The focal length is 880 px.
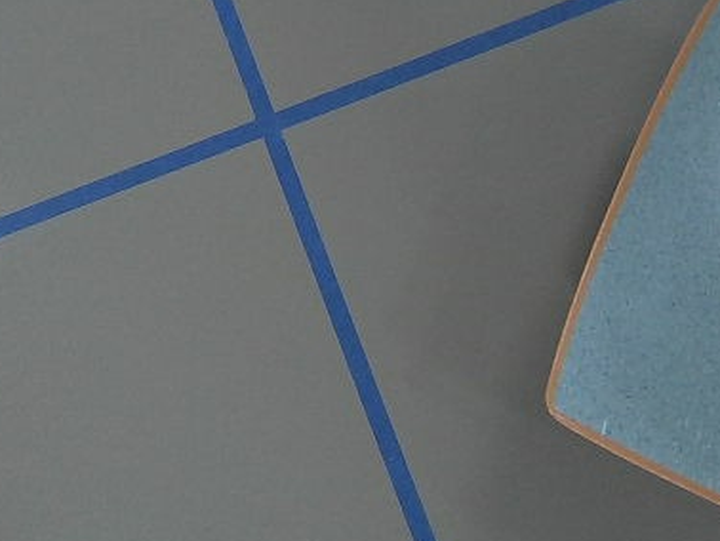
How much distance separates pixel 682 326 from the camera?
0.393 meters

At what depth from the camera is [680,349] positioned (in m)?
0.392

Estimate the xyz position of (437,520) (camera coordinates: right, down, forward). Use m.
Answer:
(0.037, 0.122, 0.442)

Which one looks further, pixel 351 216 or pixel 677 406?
pixel 351 216

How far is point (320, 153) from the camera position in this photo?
45.4 centimetres

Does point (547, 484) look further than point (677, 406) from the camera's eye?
Yes

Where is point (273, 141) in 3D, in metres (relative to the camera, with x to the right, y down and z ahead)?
(-0.045, -0.067, 0.455)

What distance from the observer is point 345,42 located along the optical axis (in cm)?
45.7

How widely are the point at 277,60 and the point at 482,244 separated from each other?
0.472ft

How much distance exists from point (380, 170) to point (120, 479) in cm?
20.3

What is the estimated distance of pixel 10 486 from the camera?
449 millimetres

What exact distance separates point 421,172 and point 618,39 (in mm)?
123

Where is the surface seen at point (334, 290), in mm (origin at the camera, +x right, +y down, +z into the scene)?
(-13, 10, 450)

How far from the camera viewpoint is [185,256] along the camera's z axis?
1.486 ft

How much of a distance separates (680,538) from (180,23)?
0.360 metres

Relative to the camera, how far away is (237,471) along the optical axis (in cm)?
44.6

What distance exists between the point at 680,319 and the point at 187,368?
0.775ft

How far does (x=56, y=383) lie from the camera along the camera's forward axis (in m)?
0.451

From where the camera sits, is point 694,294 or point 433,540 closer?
point 694,294

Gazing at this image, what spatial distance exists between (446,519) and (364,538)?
1.61 inches

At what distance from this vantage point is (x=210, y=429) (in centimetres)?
44.8
